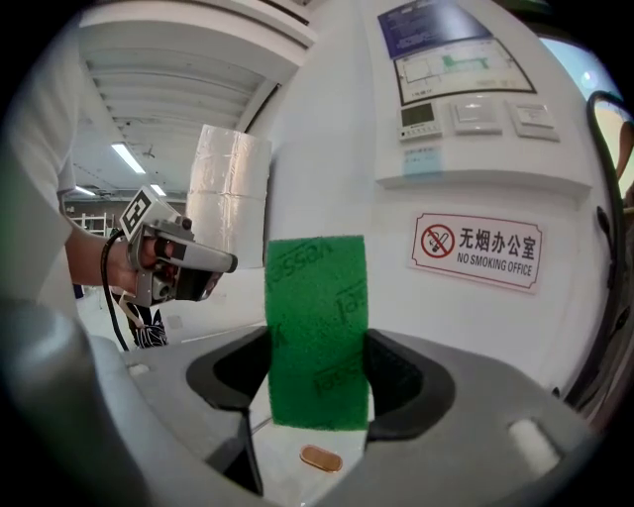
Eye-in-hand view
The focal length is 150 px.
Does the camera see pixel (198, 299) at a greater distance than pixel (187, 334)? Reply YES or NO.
NO
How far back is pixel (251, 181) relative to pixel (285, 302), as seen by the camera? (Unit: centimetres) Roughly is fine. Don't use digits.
Fifty-seven centimetres
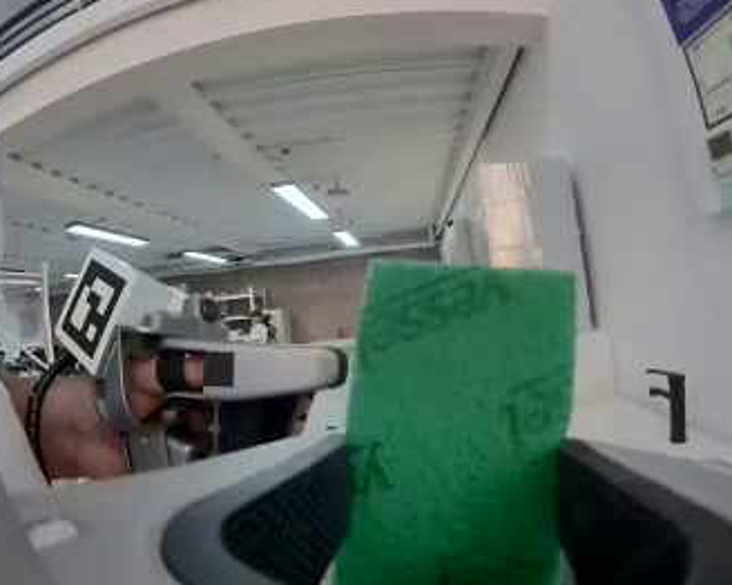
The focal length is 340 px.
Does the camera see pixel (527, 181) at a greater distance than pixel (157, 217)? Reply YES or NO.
NO
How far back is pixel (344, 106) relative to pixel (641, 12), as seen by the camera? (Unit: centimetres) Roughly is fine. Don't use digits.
One hundred eighty-two centimetres
